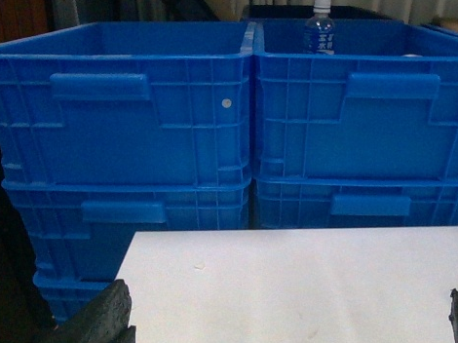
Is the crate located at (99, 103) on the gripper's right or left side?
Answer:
left
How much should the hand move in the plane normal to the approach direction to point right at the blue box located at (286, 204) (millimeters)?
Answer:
right by 30 millimeters and down by 199 millimeters
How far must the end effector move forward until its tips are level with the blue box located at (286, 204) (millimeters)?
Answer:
386 millimeters
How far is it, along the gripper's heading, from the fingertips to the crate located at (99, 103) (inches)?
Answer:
14.0 inches
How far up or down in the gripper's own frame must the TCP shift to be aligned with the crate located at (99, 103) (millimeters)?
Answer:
down by 52 millimeters
